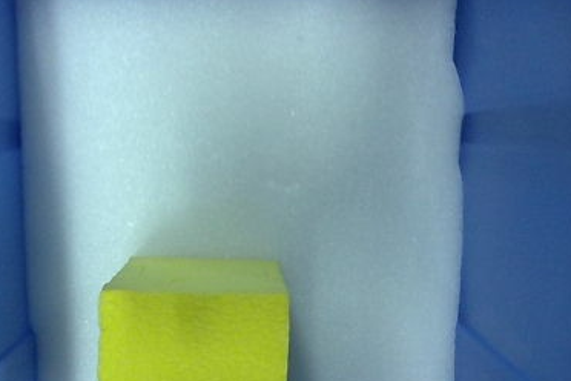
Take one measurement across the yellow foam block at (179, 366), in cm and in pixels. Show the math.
True size ~ 5.7 cm
Opposite edges: (99, 365), (285, 369)
Apparent size = sqrt((285 - 99)**2 + (369 - 365)**2) = 186 px
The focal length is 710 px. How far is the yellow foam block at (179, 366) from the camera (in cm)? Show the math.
Distance = focal length * true size / apparent size = 710 * 5.7 / 186 = 21.8 cm
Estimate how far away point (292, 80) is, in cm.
27.1
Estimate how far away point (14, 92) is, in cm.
26.9
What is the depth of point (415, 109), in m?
0.27
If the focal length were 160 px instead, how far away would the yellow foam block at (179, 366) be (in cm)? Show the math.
Distance = focal length * true size / apparent size = 160 * 5.7 / 186 = 4.9 cm
